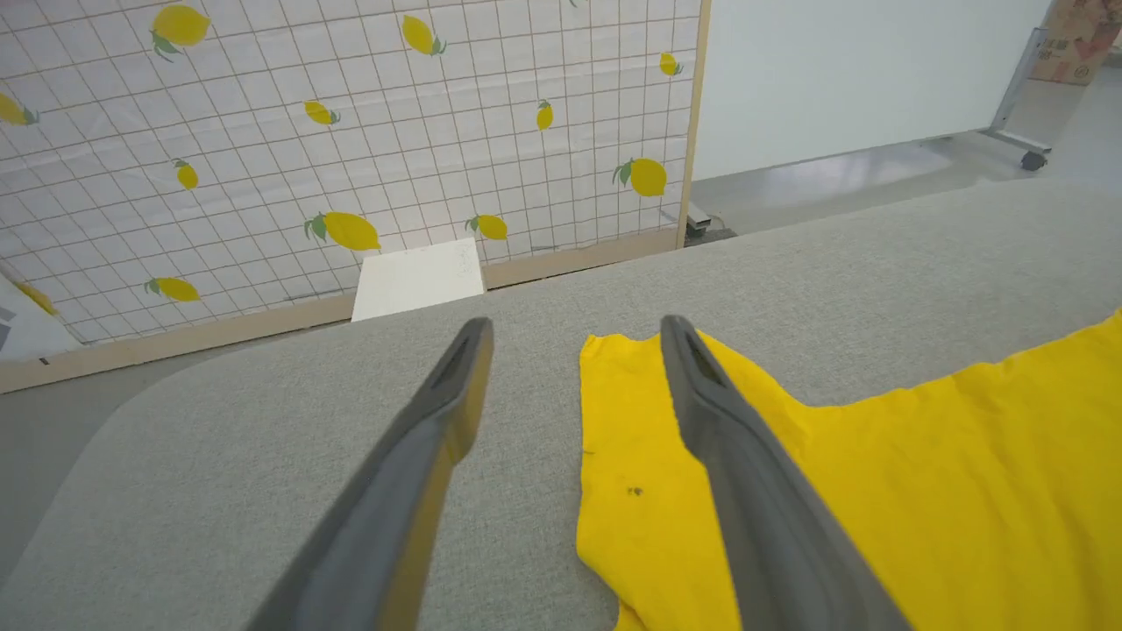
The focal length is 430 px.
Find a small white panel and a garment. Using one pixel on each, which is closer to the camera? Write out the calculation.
Small white panel: pixel (418, 280), depth ≈ 77.2 cm
Garment: pixel (877, 490), depth ≈ 20.5 cm
Compare the depths: 20.5 < 77.2
Closer to the camera: garment
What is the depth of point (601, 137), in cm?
79.6
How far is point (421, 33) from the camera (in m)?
0.624
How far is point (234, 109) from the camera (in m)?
0.619
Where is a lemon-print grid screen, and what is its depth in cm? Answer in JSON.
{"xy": [351, 131], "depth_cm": 68.2}
